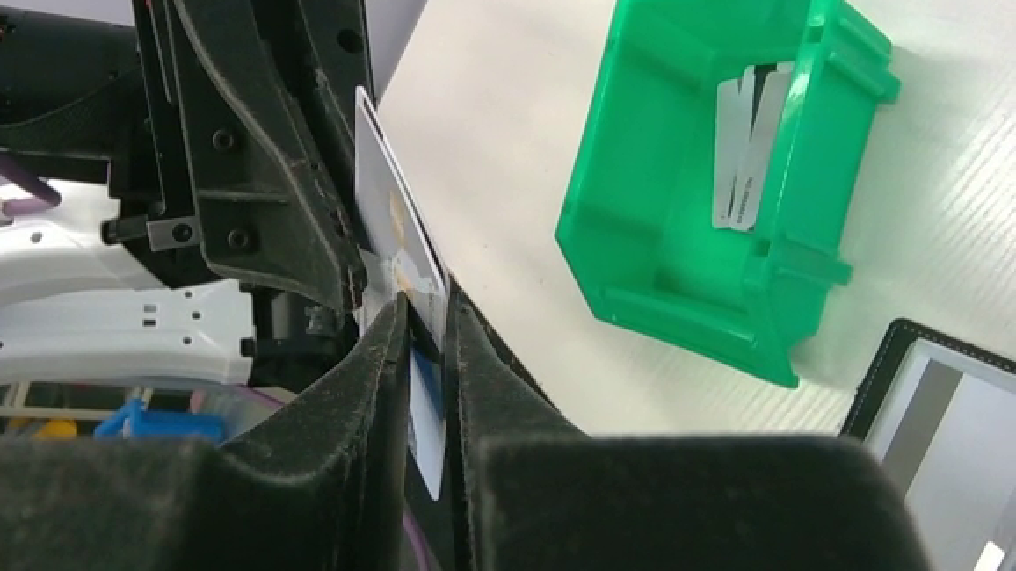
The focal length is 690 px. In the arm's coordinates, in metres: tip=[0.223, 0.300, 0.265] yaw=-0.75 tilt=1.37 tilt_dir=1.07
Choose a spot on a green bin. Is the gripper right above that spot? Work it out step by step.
Green bin: at (696, 310)
Going straight down, the gripper lands at: (879, 403)
Offset right in the image: about -0.063 m
Offset up in the image: about 0.050 m
Image right, in the arm's axes = (cos(yaw), sin(yaw)) = (cos(-0.75), sin(-0.75)) = (0.732, -0.682)
Image up, in the arm's axes = (-sin(yaw), cos(yaw)) = (0.682, 0.732)
Move = offset right * image right + offset up * image up = -0.063 * (0.732, -0.682) + 0.050 * (0.682, 0.732) = (-0.012, 0.080) m
New position = tip + move = (0.223, 0.300) + (-0.012, 0.080) = (0.211, 0.380) m
Distance to move = sqrt((-0.012)^2 + 0.080^2) = 0.081 m
Lined up (within 0.02 m)? 0.081 >= 0.02, so no
